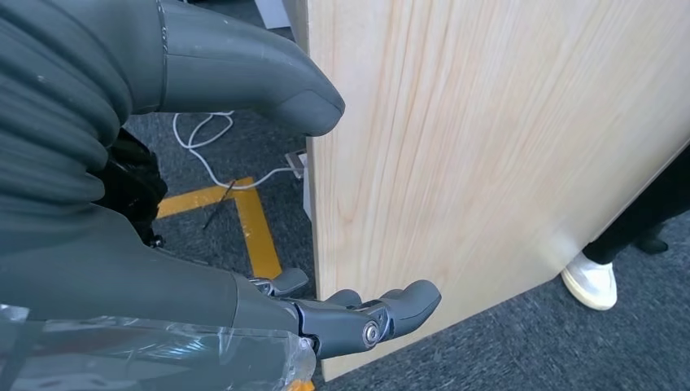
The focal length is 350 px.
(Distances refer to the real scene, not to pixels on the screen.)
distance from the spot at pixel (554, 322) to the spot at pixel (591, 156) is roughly 47.0 centimetres
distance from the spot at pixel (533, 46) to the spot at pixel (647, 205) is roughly 53.7 centimetres
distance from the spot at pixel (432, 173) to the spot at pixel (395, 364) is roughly 49.7 centimetres
